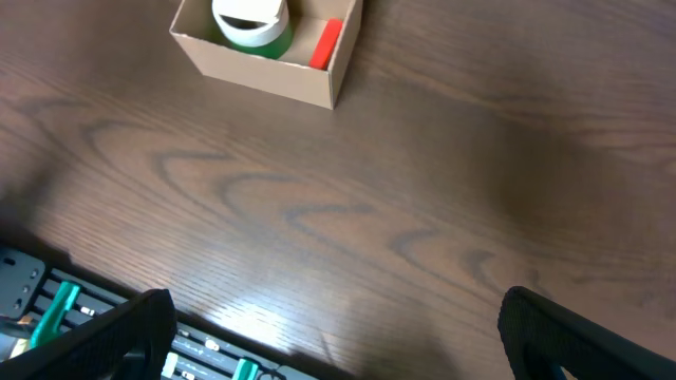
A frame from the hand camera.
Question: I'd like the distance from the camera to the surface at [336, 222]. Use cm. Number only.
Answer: 43.5

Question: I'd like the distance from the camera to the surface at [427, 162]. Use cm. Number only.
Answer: 44.8

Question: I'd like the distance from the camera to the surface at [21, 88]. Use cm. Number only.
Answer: 48.0

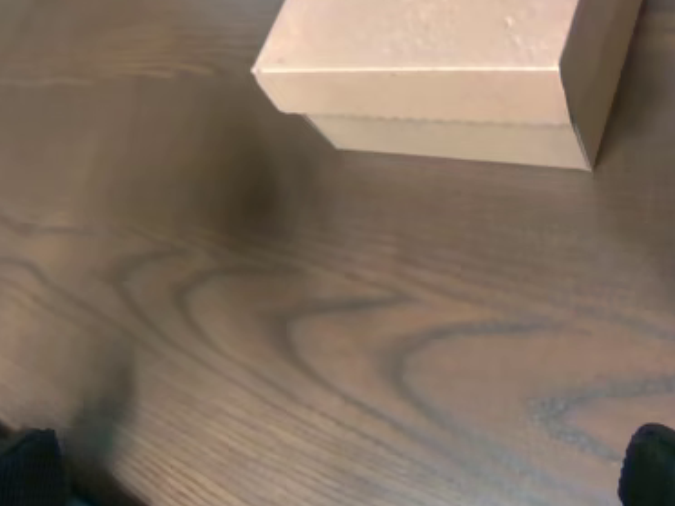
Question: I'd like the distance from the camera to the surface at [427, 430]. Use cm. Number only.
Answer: 33.6

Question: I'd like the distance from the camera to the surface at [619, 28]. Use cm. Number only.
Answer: 32.3

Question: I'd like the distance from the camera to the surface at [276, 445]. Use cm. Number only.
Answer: 38.4

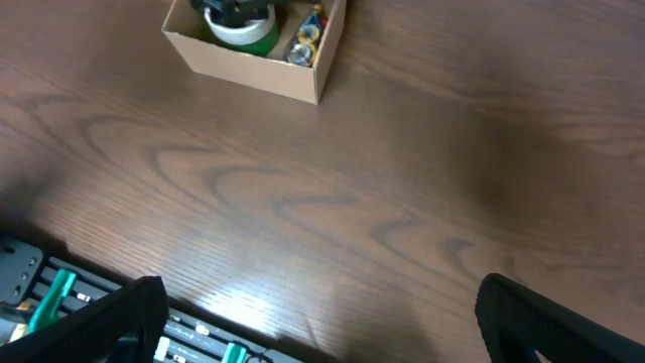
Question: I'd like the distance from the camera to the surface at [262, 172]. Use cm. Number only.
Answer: 44.6

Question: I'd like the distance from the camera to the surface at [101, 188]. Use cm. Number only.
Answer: 44.7

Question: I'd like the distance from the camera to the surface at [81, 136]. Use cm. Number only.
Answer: 46.2

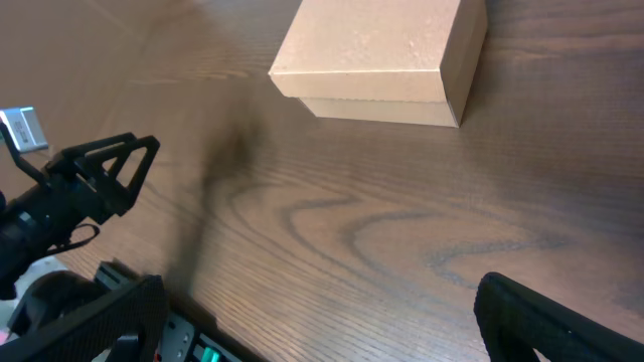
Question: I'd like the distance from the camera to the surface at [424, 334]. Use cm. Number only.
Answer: 28.9

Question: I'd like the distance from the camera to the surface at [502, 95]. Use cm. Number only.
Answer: 33.0

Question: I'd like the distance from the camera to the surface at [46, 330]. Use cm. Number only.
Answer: 6.3

